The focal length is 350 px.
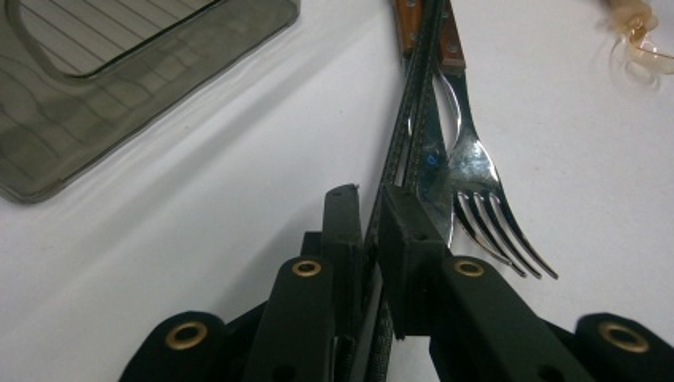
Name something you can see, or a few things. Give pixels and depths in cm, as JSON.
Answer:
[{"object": "knife blade", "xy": [414, 150], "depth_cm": 12.9}, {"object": "fork", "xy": [476, 183], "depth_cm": 14.0}]

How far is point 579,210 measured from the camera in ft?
0.464

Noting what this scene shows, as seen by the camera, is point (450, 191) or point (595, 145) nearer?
point (450, 191)

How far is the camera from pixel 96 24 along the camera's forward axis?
16.3 centimetres

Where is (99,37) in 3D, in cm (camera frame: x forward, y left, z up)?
(15.9, 11.1, 7.2)

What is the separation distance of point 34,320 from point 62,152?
0.053 metres

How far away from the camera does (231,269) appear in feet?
0.378

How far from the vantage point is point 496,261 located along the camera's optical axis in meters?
0.110

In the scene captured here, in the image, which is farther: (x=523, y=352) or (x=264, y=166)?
(x=264, y=166)

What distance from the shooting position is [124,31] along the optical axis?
163 millimetres

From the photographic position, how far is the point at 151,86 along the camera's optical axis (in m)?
0.128

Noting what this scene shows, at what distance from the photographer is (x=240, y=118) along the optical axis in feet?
0.480

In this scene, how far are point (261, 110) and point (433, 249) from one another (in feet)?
0.340

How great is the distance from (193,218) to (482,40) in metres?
0.174

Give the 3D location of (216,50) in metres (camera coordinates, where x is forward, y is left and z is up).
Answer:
(0.145, 0.051, 0.060)

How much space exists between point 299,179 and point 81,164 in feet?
0.256

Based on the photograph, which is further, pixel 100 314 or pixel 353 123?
pixel 353 123

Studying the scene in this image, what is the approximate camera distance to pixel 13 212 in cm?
11.7
